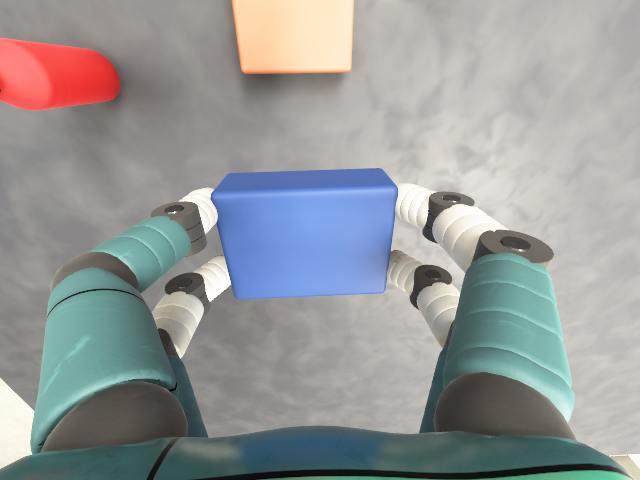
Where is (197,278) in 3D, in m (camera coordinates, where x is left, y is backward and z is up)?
(0.056, -0.124, -0.018)

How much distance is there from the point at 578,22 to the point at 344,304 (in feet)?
1.108

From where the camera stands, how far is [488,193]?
28.5 cm

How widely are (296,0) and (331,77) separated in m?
0.058

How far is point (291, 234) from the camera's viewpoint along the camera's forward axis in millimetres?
123

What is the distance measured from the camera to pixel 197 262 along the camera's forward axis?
31.5 cm

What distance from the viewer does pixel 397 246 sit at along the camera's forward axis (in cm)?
31.4

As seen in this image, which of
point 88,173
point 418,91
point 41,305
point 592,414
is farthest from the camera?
point 592,414

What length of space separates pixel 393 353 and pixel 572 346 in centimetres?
27.9

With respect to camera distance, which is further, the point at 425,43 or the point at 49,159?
the point at 49,159

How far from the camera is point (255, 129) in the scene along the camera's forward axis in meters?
0.244

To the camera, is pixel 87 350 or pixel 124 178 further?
pixel 124 178

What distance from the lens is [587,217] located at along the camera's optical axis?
0.305 metres

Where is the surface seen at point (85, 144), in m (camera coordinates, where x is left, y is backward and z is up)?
(0.210, -0.245, 0.085)

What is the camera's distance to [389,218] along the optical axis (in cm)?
12.1

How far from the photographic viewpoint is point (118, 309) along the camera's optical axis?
5.7 centimetres

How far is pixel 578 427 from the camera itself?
1.839 ft

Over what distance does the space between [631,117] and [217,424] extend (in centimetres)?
69.7

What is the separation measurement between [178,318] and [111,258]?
1.57 inches

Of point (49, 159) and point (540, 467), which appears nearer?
point (540, 467)

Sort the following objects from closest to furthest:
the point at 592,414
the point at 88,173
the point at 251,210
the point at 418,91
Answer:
the point at 251,210 → the point at 418,91 → the point at 88,173 → the point at 592,414

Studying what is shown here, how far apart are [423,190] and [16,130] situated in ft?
1.108

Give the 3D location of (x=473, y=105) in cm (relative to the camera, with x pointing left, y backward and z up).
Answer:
(-13.5, -24.1, 11.8)
